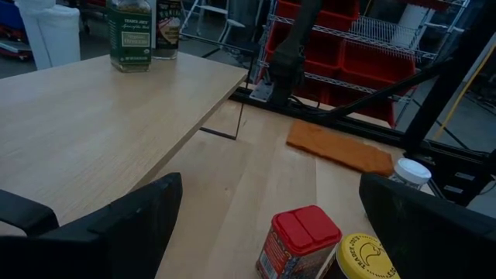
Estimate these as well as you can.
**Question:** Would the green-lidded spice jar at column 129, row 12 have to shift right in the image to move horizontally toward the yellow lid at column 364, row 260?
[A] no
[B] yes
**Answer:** [B] yes

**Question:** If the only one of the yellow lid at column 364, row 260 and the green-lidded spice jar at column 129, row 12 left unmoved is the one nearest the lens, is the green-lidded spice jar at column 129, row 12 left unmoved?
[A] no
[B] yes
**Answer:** [A] no

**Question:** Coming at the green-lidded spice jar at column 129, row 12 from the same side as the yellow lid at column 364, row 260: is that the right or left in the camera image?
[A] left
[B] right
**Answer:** [B] right

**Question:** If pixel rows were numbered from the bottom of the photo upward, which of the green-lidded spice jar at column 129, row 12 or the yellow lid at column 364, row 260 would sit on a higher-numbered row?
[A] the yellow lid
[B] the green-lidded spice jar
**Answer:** [B] the green-lidded spice jar

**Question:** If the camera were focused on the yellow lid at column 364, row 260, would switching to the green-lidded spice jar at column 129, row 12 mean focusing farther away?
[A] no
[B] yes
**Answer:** [B] yes

